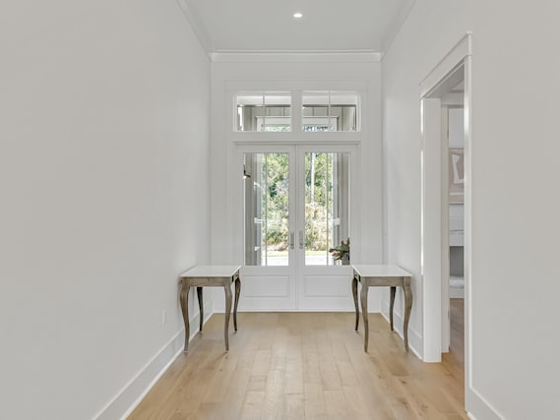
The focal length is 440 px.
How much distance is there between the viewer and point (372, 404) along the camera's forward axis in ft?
9.15

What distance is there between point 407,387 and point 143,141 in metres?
2.51

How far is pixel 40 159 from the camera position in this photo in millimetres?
1823

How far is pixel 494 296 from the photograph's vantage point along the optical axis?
235 cm

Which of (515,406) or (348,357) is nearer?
(515,406)

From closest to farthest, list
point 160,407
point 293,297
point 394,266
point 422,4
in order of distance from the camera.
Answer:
point 160,407, point 422,4, point 394,266, point 293,297

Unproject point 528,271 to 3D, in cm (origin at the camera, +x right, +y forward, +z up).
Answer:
(114, 200, -28)

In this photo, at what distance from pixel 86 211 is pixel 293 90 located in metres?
3.80

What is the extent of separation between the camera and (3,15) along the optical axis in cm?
161

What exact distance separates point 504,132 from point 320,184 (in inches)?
134

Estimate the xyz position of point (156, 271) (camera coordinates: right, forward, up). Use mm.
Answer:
(-923, 3350, -466)

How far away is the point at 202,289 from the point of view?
4.59 metres

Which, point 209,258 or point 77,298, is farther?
point 209,258

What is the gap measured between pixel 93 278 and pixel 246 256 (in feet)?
10.9

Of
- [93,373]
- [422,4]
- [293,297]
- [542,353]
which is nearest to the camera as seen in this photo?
[542,353]

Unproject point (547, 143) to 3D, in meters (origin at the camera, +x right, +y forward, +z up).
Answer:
(1.13, 1.84, 0.28)

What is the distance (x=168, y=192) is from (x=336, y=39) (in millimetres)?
2730

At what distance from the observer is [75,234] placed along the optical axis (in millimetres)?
2098

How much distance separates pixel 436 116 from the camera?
3.64 m

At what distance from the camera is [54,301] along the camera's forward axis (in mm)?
1931

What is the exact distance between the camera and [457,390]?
3.02 meters

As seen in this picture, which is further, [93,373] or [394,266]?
[394,266]

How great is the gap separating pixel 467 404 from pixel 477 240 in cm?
101
